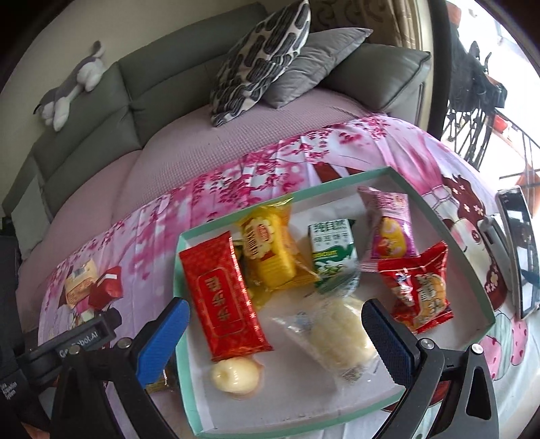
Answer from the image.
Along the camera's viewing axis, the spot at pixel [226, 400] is 15.0 cm out.
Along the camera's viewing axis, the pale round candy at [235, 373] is 13.7 cm out.
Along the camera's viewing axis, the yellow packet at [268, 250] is 17.9 cm out.
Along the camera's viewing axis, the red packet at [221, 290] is 18.0 cm out.
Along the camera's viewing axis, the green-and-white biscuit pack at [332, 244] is 19.2 cm out.
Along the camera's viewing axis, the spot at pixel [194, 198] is 33.2 cm out.
